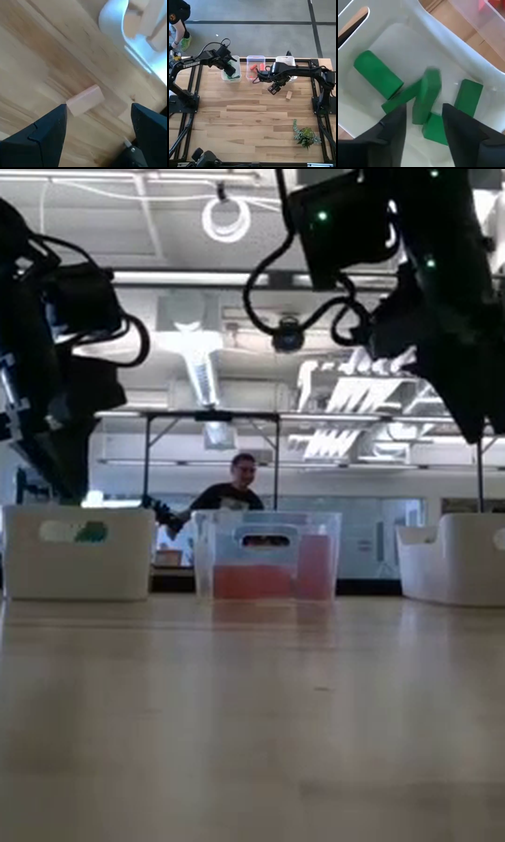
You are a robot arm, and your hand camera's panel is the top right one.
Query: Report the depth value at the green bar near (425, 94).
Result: ~16.0 cm
